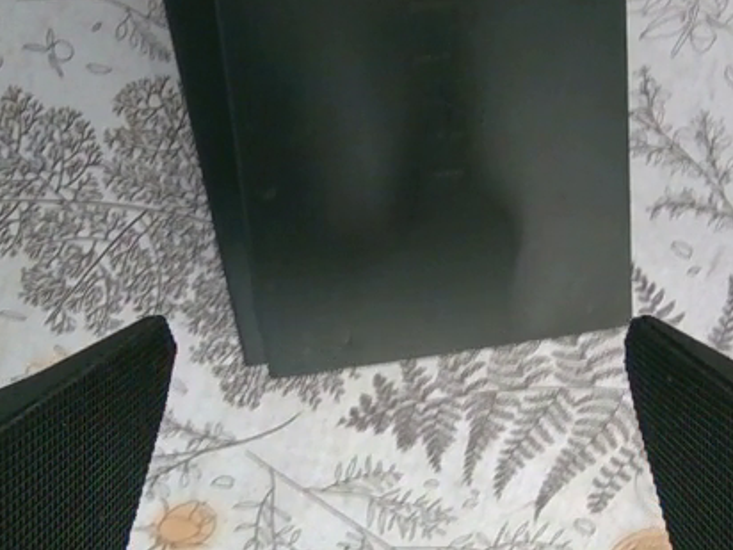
Note to self: check how much farther the surface at 340,499 is from the camera than the surface at 474,214.
Answer: around 3.1 in
checking depth order, the surface at 561,84 or the surface at 144,100 nearer the camera?
Answer: the surface at 561,84
If you measured straight from the surface at 271,234 to the surface at 340,499 with a ruler, what would you get?
Answer: around 4.7 in
Compare the depth of the surface at 271,234 and the surface at 16,54. Which is farther?
Answer: the surface at 16,54
Please tell me the depth of the surface at 516,162 as seen from the camera.
Answer: around 7.4 in
Find the real distance, not the image one, between the surface at 144,100 and the surface at 561,84.
Answer: around 4.7 in
